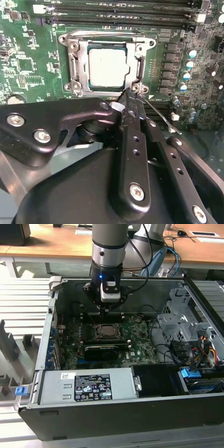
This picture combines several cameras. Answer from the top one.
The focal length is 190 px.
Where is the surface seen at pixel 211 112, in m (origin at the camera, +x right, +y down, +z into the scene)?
(0.135, 0.001, 0.246)

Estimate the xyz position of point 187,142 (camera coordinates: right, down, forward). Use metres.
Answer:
(0.102, 0.040, 0.244)

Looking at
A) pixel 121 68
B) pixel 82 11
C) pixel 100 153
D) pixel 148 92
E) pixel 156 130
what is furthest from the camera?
pixel 148 92

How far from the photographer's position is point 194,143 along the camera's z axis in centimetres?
24.1

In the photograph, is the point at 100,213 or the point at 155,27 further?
the point at 155,27

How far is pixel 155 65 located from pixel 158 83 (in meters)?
0.024

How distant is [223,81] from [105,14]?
15.5cm

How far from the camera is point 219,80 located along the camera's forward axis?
0.720 ft

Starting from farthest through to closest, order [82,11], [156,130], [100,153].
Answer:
[82,11] → [156,130] → [100,153]

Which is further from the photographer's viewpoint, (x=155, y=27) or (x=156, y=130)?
(x=155, y=27)

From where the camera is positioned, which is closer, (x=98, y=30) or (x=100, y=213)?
(x=100, y=213)

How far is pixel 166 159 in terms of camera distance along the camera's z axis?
0.282 ft

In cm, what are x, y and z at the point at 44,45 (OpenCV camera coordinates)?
(-7.2, -7.1, 19.9)

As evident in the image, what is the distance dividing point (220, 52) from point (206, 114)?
3.49 inches

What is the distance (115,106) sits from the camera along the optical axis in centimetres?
12.7

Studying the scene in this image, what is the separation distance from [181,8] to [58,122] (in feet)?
0.549

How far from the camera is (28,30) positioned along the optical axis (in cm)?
19.1

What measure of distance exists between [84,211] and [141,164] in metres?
0.029

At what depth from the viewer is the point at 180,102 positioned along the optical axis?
23.7cm

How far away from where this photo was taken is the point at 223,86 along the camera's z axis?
8.81 inches

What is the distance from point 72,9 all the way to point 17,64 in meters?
0.089

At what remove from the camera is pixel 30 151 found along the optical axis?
0.215 ft

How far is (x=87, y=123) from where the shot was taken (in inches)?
4.13
